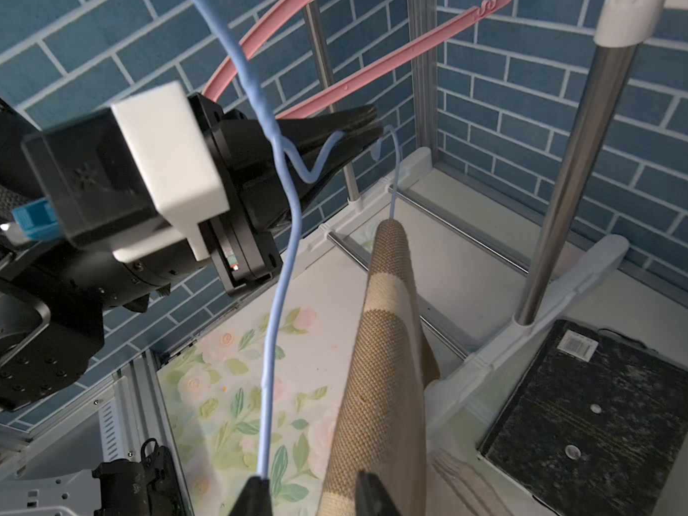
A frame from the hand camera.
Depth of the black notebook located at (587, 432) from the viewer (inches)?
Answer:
Roughly 15.6 inches from the viewpoint.
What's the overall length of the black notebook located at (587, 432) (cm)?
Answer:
22.5 centimeters or so.
